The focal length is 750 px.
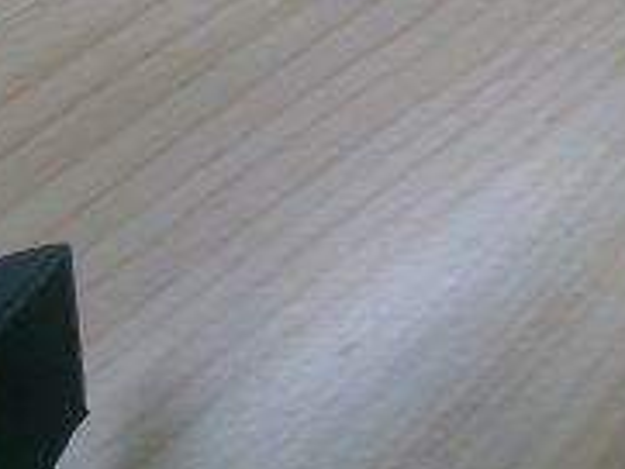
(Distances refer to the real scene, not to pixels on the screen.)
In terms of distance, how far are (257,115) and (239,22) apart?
25 mm

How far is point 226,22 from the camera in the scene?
0.163 meters

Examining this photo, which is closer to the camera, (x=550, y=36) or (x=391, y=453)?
(x=391, y=453)

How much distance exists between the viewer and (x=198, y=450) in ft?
0.408

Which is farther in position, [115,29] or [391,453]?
[115,29]

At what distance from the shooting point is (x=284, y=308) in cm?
13.5

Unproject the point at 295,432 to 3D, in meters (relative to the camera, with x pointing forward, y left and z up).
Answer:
(0.126, 0.003, -0.033)

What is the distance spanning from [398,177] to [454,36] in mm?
38

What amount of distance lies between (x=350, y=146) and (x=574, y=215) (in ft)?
0.148

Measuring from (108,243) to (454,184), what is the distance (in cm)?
6.7

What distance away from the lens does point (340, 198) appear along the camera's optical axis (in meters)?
0.145

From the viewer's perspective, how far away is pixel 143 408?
127mm

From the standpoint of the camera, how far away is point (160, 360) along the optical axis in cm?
13.1

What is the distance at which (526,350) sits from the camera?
13.2 cm

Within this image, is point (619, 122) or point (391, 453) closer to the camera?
point (391, 453)

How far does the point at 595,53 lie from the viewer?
6.32 inches

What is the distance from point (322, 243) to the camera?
14.1 cm

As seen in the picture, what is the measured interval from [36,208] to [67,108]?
0.023 m

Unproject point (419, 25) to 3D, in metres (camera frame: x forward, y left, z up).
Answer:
(0.163, -0.023, 0.045)

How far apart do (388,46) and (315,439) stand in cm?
8.4

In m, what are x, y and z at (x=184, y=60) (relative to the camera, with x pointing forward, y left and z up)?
(0.159, 0.027, 0.037)
